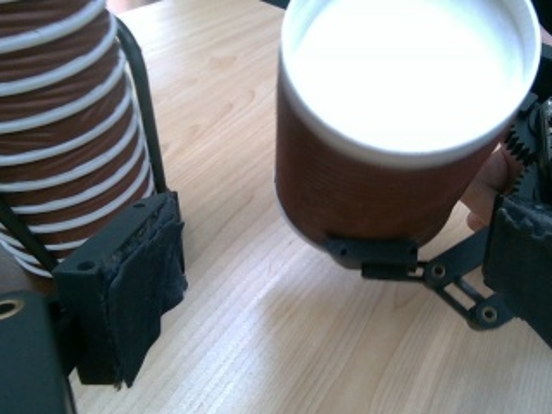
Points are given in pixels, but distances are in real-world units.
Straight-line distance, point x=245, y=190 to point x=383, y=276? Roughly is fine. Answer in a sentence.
The vector from point x=245, y=190 to point x=383, y=276 has a length of 16 centimetres.
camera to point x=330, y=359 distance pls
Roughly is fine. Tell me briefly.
In camera coordinates, point x=330, y=359 has a depth of 20 centimetres.
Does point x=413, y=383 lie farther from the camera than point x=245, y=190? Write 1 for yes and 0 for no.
0
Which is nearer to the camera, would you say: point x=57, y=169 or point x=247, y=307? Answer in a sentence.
For point x=57, y=169 versus point x=247, y=307, closer to the camera is point x=57, y=169.
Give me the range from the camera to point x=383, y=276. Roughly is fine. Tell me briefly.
Looking through the camera, point x=383, y=276 is about 15 centimetres away.
